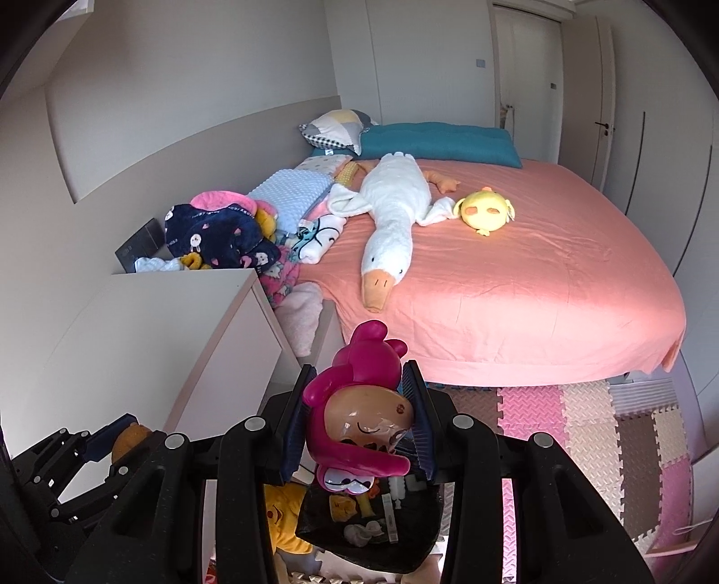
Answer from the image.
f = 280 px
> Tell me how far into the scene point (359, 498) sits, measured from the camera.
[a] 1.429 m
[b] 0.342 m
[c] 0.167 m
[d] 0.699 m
d
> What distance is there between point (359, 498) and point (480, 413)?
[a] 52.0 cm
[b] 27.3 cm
a
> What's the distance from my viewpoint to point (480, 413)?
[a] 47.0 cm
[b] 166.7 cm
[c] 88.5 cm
c
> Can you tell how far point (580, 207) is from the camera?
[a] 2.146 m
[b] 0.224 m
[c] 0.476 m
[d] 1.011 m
d
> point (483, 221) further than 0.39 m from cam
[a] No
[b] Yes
b
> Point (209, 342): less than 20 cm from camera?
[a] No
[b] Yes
a
